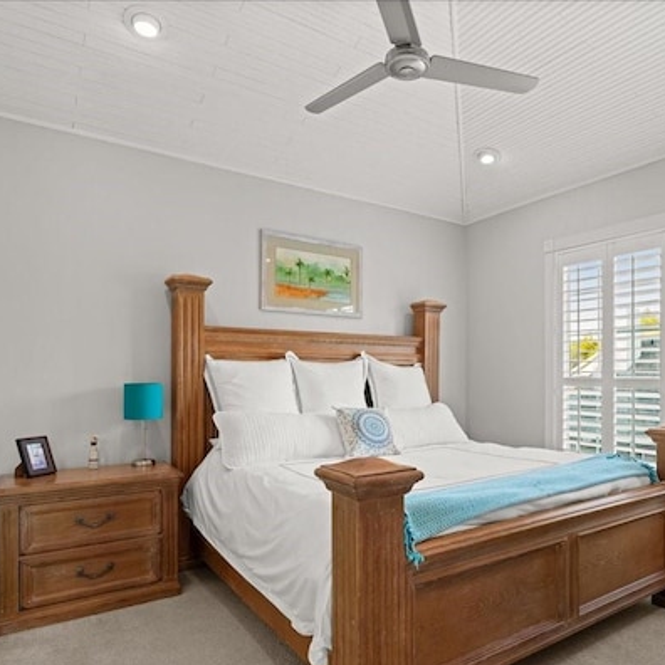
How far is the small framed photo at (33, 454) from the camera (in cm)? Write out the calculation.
Edge pixels: (32, 436), (40, 476)
Physical size ≈ 22.4 cm
Size in pixels = sqrt((40 - 32)^2 + (476 - 436)^2) = 41 px
Focal length ≈ 560 px
Depth = focal length * physical size / size in pixels = 560 * 22.4 / 41 = 306.0 cm
